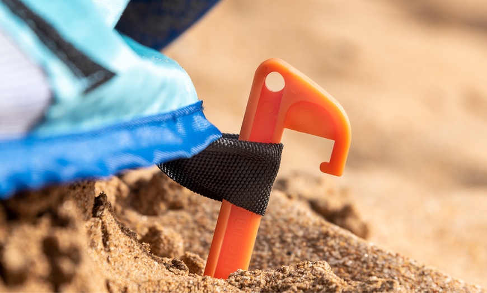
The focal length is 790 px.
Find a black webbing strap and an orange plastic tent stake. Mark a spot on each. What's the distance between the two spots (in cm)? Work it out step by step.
Black webbing strap: at (230, 171), depth ≈ 27.8 cm
Orange plastic tent stake: at (270, 129), depth ≈ 28.4 cm
Difference in the image plane ≈ 2.1 cm
Depth difference = 28.4 - 27.8 = 0.6 cm
Total distance = sqrt(difference in the image plane^2 + depth difference^2) = sqrt(2.1^2 + 0.6^2) = 2.2 cm
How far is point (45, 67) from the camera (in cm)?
22.9
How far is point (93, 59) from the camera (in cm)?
23.8
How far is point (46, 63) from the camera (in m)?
0.230
